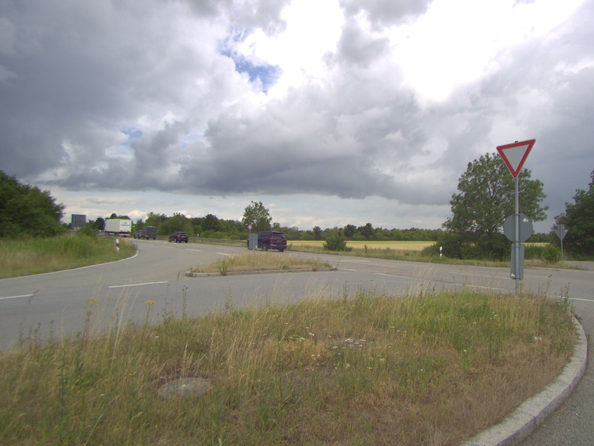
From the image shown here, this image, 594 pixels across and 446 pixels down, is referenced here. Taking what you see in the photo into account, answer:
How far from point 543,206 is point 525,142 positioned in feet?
83.1

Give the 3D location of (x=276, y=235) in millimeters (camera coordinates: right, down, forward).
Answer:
(-1736, 1082, 32190)

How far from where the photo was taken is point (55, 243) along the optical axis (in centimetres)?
1922

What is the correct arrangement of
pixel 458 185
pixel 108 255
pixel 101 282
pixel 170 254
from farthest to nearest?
pixel 458 185 > pixel 170 254 > pixel 108 255 > pixel 101 282

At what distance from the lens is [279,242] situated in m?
32.6

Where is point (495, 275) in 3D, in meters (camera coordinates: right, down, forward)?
(7.54, 1.92, 13.78)

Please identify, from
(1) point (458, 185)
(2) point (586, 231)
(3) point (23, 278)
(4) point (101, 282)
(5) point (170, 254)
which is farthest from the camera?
(2) point (586, 231)

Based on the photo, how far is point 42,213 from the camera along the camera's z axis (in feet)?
109

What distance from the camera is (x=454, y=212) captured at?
29.5 metres

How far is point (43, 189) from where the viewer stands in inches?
1438

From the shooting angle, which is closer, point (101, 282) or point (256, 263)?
point (101, 282)

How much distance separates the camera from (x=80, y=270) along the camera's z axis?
43.8ft

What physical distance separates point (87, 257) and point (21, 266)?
9.28 ft

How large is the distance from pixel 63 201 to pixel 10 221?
6.89 meters

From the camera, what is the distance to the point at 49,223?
33.2m

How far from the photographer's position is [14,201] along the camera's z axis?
31583 millimetres

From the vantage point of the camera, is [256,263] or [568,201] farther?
[568,201]

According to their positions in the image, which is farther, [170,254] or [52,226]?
[52,226]

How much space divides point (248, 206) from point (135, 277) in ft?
146

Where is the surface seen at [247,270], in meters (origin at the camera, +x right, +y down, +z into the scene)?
(-1.71, 1.61, 12.90)

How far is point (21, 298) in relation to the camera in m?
7.92

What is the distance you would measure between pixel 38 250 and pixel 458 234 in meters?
30.9

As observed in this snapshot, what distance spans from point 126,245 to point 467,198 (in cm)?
2773
